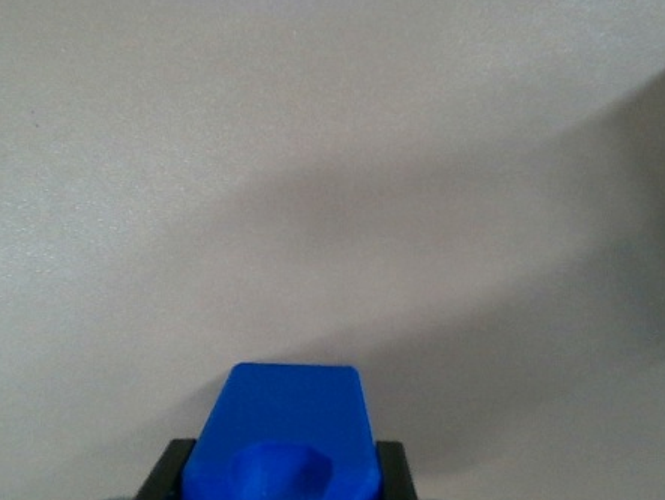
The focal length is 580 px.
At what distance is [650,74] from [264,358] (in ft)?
0.55

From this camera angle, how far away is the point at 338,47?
0.649 feet

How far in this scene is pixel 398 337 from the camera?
20.9 cm

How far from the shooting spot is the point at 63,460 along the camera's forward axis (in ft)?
0.69

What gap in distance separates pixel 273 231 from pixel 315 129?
3.8 centimetres

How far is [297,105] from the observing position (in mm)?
200

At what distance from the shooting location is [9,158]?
19.9 centimetres

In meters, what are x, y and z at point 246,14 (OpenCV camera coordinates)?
(-0.029, -0.080, 0.196)

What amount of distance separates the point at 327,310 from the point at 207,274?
0.04 meters

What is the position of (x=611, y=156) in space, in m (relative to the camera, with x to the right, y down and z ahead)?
(0.099, -0.033, 0.204)

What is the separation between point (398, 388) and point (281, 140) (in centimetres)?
9.8

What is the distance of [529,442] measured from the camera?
21.5 centimetres

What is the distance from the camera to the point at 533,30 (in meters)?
0.20

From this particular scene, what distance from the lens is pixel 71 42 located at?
0.20 metres
